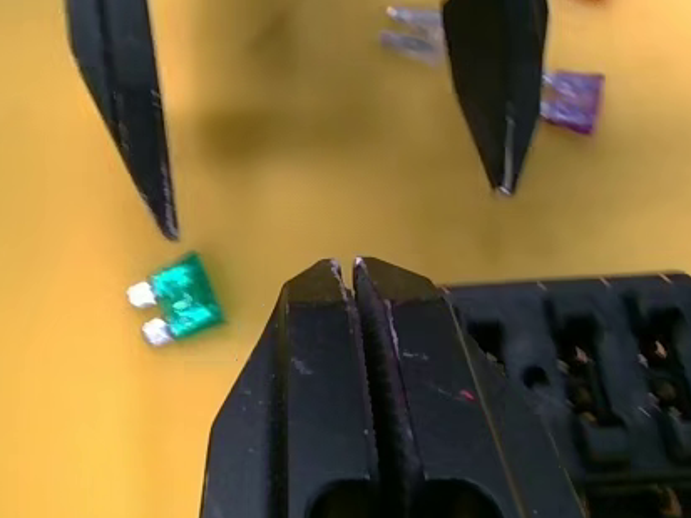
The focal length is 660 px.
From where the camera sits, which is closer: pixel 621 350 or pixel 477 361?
pixel 477 361

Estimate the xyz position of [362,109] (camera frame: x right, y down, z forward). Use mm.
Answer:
(4, -39, 172)

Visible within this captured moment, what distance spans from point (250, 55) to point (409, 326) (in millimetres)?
124

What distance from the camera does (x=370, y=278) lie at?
9.3 cm

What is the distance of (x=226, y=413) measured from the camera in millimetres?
68

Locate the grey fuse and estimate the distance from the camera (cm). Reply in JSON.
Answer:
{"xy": [417, 34], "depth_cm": 18.3}

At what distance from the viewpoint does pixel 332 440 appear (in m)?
0.062

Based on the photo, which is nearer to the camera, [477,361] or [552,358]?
[477,361]

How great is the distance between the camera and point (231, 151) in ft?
0.541

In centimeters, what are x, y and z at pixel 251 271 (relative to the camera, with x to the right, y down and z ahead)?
(-2.2, 0.3, 15.2)

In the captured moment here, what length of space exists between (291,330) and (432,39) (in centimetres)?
13.2

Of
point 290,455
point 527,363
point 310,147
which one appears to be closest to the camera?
point 290,455

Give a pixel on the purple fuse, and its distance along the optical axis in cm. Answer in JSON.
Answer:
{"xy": [569, 99], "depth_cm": 17.5}

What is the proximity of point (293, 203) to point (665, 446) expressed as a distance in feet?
0.300

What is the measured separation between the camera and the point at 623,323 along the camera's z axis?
12.7cm

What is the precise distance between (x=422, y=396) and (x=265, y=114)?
0.390ft

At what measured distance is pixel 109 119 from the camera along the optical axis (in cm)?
12.1

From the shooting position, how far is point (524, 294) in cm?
12.9

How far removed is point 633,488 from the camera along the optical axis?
0.401 feet
